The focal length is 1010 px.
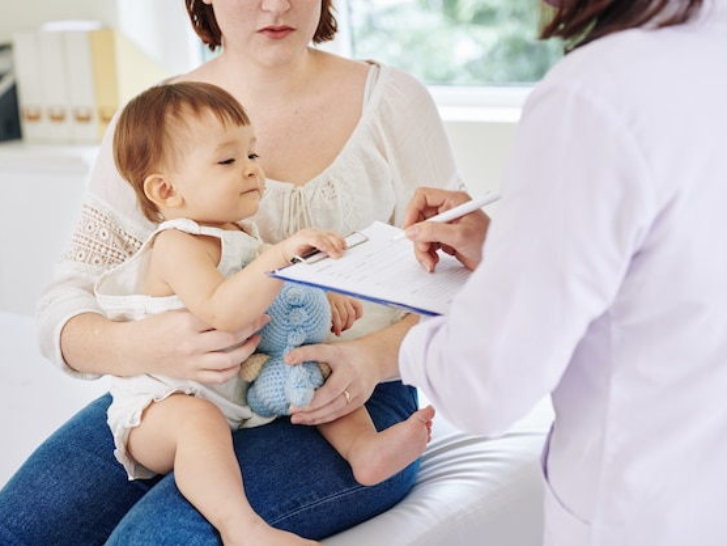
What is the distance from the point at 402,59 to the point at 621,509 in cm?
249

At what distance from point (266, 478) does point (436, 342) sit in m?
0.53

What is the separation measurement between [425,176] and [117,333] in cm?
58

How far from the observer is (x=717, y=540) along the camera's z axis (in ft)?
3.22

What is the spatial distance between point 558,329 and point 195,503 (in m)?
0.67

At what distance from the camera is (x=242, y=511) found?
1.29m

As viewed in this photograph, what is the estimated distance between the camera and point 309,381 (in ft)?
4.70

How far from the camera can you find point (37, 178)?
3294mm

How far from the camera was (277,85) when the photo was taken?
68.8 inches

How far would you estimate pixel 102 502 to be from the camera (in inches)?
59.7

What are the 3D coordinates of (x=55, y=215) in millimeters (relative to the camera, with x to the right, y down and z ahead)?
(-1007, -188, 3302)

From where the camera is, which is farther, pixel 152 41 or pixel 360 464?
pixel 152 41

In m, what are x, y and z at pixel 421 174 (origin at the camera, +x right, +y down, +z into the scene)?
(0.10, -0.17, 1.73)

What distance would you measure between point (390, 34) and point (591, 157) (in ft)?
8.32

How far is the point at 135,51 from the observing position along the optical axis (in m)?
3.44

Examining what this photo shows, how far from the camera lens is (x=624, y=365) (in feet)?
3.06

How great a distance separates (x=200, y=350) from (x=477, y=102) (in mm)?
1952

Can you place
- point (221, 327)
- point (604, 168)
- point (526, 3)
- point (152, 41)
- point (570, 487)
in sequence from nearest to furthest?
1. point (604, 168)
2. point (570, 487)
3. point (221, 327)
4. point (526, 3)
5. point (152, 41)

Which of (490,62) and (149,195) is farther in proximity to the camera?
(490,62)

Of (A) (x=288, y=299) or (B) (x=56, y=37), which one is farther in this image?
(B) (x=56, y=37)

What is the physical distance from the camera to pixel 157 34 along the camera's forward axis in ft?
11.6

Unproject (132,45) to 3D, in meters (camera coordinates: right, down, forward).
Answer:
(-0.78, -0.77, 3.42)

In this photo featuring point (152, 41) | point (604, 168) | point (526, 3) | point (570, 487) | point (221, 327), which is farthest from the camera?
point (152, 41)
